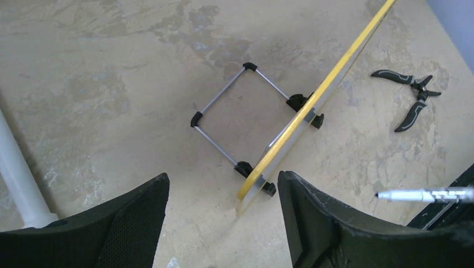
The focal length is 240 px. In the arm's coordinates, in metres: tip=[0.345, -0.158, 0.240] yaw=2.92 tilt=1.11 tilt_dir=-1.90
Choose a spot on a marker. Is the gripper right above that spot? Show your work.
Marker: at (451, 195)
Spot straight below the gripper: (201, 189)
Error right in the picture ≈ 0.157 m
Error up in the picture ≈ -0.012 m
Picture right, in the arm's axes = (cos(yaw), sin(yaw)) = (cos(2.92), sin(2.92)) = (-0.976, 0.220)
Picture up, in the arm's axes = (-sin(yaw), cos(yaw)) = (-0.220, -0.976)
Move = error right × picture right + error up × picture up = 0.157 × (-0.976, 0.220) + (-0.012) × (-0.220, -0.976) = (-0.151, 0.046) m
Target = tip + move = (0.345, -0.158) + (-0.151, 0.046) = (0.194, -0.112) m
Distance to move = √((-0.151)² + 0.046²) = 0.158 m
Lined up (within 0.02 m)? 0.158 ≥ 0.02, so no
